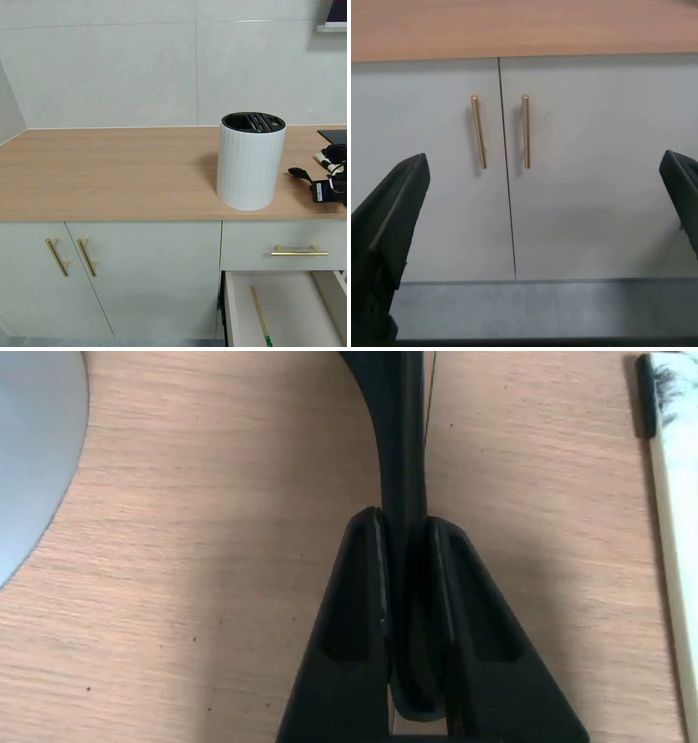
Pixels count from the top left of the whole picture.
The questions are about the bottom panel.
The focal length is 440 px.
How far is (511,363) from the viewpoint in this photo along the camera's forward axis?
0.521ft

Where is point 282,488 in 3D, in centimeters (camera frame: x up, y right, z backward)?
(1.9, -2.2, -14.8)

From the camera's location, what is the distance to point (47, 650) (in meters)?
0.135

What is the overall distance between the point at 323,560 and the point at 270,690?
4.1 cm

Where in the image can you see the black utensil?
[396,419]

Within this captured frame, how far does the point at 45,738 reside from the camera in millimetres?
127

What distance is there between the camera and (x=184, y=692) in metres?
0.130

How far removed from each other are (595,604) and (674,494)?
4.4 centimetres

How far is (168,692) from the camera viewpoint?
0.130m

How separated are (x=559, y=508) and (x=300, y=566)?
3.46 inches

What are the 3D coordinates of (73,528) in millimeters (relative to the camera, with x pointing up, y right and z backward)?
(6, -87, -145)

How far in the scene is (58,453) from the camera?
146 millimetres

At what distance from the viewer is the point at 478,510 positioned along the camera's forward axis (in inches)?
5.82

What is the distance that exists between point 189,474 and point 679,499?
0.159m

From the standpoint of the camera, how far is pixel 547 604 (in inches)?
5.36
